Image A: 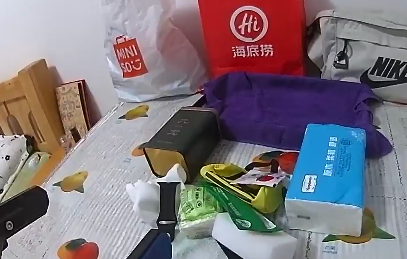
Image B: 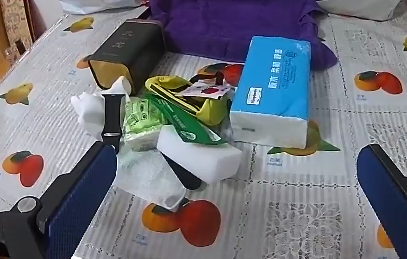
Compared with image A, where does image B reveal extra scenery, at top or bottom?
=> bottom
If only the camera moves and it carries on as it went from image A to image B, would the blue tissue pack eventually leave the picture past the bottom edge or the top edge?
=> the top edge
